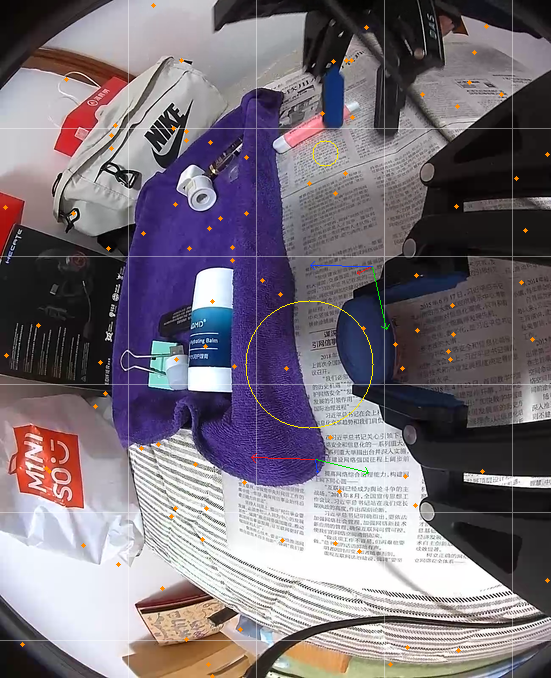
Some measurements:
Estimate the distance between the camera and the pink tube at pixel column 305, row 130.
About 17.2 cm from the camera.
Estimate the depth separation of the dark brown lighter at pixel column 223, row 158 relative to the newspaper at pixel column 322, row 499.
Just about 10.4 cm.
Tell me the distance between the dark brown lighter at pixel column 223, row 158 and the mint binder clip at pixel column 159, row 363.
It's about 22.7 cm.
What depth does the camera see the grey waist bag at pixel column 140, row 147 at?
Roughly 25.9 cm from the viewpoint.
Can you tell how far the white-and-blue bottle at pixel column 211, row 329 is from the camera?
Estimated at 14.2 cm.
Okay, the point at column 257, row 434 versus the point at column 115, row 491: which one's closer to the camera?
It's the point at column 257, row 434.
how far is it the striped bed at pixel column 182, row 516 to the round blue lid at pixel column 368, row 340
Just about 23.9 cm.
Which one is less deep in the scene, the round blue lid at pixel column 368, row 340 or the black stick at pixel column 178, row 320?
Looks like the round blue lid.
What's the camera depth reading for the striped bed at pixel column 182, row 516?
It's about 19.5 cm away.
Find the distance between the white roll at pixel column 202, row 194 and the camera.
Roughly 22.1 cm.
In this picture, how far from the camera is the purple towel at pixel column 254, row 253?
14.2 cm from the camera.
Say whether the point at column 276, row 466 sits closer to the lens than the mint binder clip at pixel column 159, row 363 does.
Yep.
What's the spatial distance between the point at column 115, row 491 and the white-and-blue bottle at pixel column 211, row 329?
Around 26.4 cm.
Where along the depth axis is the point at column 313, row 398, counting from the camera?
Roughly 14.1 cm.
